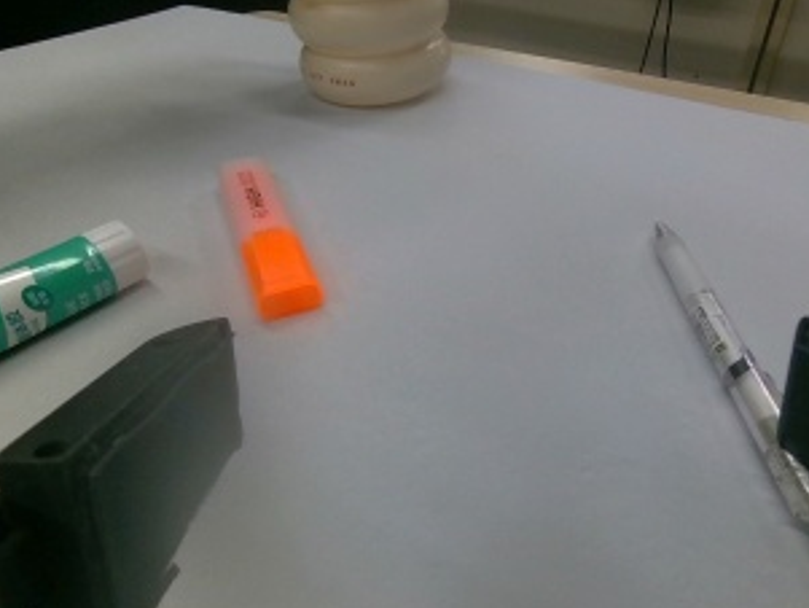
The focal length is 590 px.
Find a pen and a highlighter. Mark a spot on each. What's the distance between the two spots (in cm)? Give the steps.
Pen: at (751, 388), depth ≈ 17.8 cm
Highlighter: at (280, 273), depth ≈ 21.6 cm
Offset in the image plane ≈ 16.0 cm
Depth offset = 21.6 - 17.8 = 3.8 cm
Total distance = √(offset in the image plane² + depth offset²) = √(16.0² + 3.8²) = 16.4 cm
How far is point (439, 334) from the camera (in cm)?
20.9
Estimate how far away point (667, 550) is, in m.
0.145
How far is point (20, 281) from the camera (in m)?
0.196
